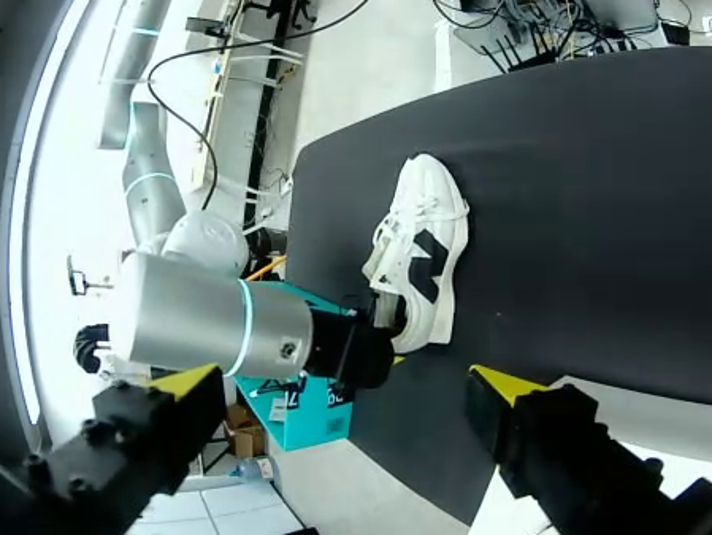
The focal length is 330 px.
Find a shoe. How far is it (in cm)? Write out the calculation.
Position in the image: (419, 242)
Edges: (398, 353), (431, 157)
Apparent size = sqrt((431 - 398)^2 + (353 - 157)^2) = 199 px
Physical size ≈ 27.5 cm
Depth = focal length * physical size / apparent size = 330 * 27.5 / 199 = 45.6 cm
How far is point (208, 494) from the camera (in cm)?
248.2
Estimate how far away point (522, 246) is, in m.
0.386
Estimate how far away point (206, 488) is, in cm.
259.2
